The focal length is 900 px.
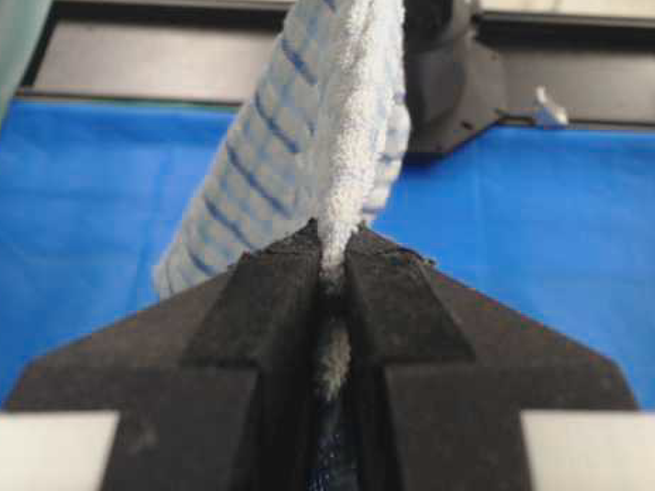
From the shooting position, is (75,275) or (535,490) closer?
(535,490)

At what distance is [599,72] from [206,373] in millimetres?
644

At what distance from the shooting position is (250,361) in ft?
0.315

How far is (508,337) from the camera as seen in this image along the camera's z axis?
0.101m

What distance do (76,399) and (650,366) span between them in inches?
19.94

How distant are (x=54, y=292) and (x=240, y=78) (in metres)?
0.217

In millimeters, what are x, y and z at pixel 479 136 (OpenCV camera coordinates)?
(109, -78, 642)

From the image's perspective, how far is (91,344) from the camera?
0.100 meters

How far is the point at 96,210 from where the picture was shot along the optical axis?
605 mm

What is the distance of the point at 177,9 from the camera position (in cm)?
70.8

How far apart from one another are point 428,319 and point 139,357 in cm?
3.4

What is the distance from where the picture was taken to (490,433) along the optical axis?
86 mm

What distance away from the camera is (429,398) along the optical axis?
89 millimetres

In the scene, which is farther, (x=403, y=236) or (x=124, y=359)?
(x=403, y=236)

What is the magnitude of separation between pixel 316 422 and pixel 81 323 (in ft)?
1.463

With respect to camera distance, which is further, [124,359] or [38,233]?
[38,233]

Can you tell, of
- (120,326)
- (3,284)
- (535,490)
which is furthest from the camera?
(3,284)

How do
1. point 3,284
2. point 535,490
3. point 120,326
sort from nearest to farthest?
point 535,490, point 120,326, point 3,284

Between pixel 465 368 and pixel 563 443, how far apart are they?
1.4cm

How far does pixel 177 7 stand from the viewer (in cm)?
70.7

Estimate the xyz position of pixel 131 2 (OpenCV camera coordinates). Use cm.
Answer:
(-15.6, -19.4, 70.8)

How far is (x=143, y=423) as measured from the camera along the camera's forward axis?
3.51 inches

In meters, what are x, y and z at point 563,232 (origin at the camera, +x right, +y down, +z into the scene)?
(0.157, -0.009, 0.596)
